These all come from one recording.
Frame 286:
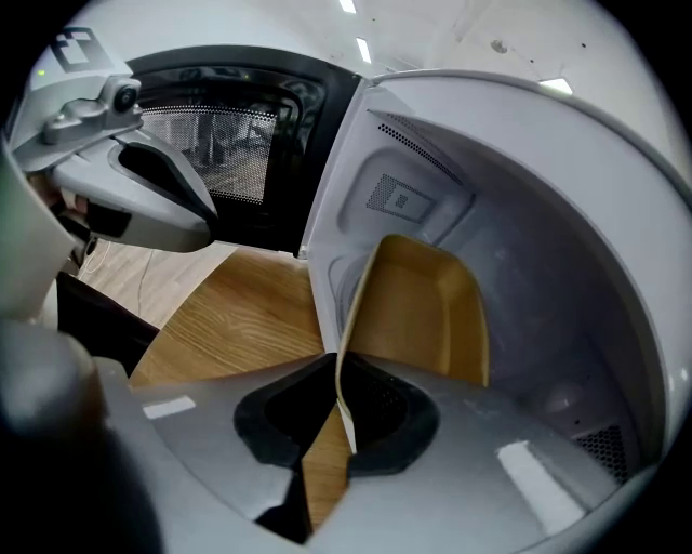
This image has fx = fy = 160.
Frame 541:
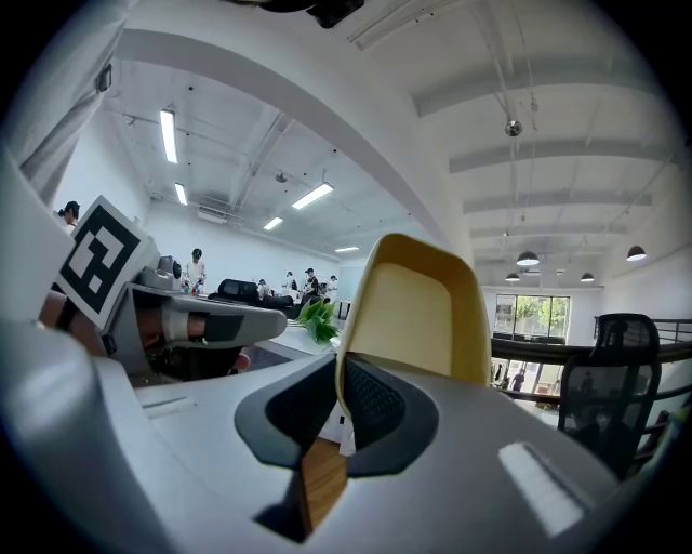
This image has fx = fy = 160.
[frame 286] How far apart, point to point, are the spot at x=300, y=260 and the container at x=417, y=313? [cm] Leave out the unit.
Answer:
18.8
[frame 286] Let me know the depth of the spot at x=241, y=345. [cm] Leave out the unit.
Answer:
15.5
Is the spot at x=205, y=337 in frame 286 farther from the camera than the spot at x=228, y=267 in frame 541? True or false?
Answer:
False.
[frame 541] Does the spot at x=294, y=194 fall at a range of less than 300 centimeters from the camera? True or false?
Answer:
False.
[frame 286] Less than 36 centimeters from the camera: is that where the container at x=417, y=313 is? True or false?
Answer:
True.
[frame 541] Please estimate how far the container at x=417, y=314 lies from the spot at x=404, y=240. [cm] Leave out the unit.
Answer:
7.5
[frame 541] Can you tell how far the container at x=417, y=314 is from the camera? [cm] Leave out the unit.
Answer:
15.3
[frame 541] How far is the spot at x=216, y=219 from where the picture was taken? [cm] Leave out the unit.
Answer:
445.3
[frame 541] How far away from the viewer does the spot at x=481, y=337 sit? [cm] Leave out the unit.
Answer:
12.1
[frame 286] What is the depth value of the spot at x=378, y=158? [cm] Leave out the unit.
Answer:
16.1
